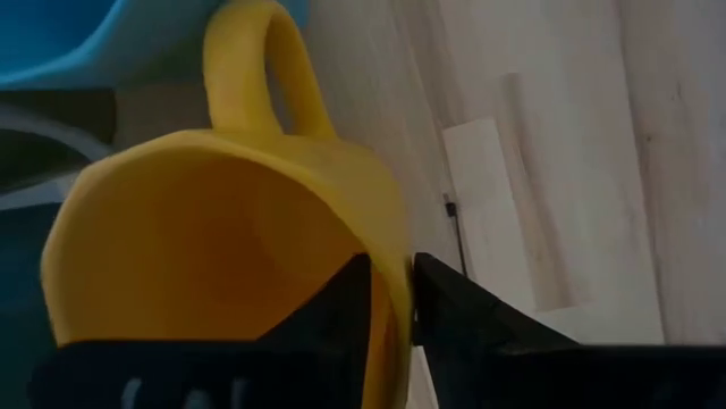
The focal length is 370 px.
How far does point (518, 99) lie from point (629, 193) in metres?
0.112

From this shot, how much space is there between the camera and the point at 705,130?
26.1cm

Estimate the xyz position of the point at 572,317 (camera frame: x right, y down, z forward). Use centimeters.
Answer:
(17.7, 9.3, 31.2)

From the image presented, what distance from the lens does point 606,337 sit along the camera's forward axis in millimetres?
312

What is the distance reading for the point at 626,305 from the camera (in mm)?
302

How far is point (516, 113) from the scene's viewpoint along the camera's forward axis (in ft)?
0.915

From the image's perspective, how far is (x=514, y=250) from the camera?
1.005 feet

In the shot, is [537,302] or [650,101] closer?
[650,101]

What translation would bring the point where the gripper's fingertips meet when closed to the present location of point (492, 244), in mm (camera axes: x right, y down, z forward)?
(96, 11, 198)

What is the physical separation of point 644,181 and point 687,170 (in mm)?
29

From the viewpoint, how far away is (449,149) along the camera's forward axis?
294mm

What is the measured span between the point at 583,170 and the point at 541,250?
7.1 cm

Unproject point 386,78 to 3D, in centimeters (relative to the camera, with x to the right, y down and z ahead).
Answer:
(1.6, -10.2, 28.9)

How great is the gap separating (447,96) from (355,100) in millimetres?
73

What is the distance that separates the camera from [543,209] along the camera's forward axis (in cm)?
29.4

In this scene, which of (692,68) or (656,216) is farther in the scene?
(656,216)

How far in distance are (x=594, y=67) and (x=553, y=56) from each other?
0.101 feet

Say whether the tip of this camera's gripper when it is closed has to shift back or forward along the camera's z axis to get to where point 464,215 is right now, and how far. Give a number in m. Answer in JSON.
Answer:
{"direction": "forward", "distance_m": 0.196}

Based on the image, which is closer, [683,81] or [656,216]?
[683,81]

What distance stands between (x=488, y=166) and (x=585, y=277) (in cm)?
12.4

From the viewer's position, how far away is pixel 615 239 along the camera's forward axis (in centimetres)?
29.0

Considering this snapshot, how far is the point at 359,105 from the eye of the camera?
0.976 ft

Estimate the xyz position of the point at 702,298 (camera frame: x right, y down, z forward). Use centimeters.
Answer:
(26.9, 7.2, 29.0)

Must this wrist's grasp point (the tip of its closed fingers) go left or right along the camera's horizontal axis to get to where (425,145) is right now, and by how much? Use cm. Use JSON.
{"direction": "right", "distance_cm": 3.8}

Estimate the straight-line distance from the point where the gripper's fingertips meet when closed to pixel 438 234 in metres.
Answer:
0.210
